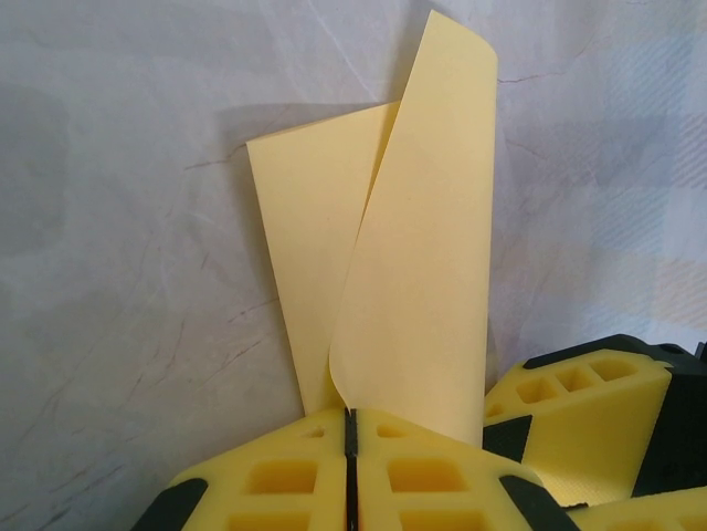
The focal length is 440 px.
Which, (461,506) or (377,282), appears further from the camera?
(377,282)

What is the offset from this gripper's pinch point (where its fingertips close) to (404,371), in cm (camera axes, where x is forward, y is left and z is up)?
(0.5, -1.2, 1.2)

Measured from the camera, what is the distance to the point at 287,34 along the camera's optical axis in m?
0.070

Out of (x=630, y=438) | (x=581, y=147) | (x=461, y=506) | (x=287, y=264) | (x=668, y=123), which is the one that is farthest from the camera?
(x=668, y=123)

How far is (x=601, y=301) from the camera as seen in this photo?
0.663 ft

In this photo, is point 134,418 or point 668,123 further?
point 668,123

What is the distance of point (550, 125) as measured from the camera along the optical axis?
0.453 ft

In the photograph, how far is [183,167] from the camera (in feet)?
0.206

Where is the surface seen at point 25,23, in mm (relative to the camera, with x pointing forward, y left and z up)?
(48, 36, 27)

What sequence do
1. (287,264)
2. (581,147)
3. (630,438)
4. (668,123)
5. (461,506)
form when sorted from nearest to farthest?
(461,506), (287,264), (630,438), (581,147), (668,123)

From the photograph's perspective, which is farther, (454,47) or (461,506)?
(454,47)

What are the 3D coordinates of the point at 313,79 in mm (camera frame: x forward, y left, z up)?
(75, 6, 33)

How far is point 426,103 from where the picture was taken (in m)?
0.092

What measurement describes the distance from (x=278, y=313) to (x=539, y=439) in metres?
0.089

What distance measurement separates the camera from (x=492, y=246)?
0.125 m

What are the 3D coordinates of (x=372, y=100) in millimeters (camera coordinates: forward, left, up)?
(85, -5, 33)

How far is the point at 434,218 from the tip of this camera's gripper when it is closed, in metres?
0.050

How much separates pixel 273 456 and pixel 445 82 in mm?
82

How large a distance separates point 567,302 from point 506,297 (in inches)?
2.05

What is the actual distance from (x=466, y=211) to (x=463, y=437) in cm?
5.8

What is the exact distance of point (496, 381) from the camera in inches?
5.61

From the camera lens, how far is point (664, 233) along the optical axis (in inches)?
10.37

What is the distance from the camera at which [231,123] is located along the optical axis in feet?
0.219

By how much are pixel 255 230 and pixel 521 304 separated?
106 millimetres

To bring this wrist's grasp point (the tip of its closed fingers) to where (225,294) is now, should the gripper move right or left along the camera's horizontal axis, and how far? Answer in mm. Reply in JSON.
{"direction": "left", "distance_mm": 21}

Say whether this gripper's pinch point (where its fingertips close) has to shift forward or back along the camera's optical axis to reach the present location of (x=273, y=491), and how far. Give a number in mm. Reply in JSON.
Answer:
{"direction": "back", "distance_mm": 23}

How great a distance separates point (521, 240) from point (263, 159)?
9.7cm
